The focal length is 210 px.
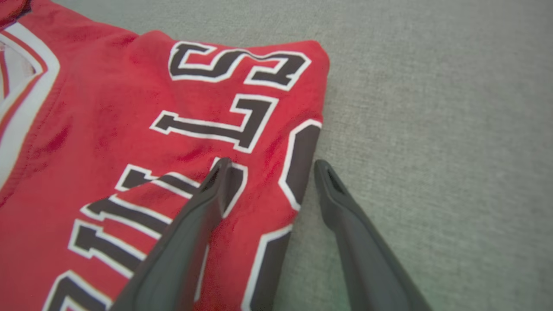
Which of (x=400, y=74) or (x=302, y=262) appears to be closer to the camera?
(x=302, y=262)

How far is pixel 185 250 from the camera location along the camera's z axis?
0.207 ft

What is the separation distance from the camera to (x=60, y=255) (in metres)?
0.079

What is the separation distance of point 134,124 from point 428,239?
14.6 centimetres

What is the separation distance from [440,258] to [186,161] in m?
0.117

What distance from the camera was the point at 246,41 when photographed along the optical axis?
0.153 metres

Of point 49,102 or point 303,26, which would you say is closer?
point 49,102

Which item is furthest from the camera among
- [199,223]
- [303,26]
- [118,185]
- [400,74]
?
[303,26]

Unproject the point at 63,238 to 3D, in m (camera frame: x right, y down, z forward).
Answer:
(-0.087, 0.035, 0.083)

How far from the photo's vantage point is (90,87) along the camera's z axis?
106 millimetres

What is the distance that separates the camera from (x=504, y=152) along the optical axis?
0.094 meters

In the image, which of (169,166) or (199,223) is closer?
(199,223)

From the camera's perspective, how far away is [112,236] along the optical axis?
0.081m

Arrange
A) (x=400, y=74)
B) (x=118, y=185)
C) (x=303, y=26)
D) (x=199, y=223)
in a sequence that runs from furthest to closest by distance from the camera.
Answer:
(x=303, y=26) > (x=400, y=74) > (x=118, y=185) > (x=199, y=223)

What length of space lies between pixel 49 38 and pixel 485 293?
0.266 meters

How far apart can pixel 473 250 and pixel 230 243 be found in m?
0.096

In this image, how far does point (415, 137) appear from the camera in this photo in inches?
4.06

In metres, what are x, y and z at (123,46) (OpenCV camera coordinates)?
(-0.094, -0.066, 0.127)

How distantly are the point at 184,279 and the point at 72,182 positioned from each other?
0.262ft

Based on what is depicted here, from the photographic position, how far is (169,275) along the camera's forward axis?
2.21 inches

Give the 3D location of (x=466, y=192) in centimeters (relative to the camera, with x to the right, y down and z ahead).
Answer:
(8.4, 1.7, 8.9)

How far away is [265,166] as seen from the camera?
0.093 m
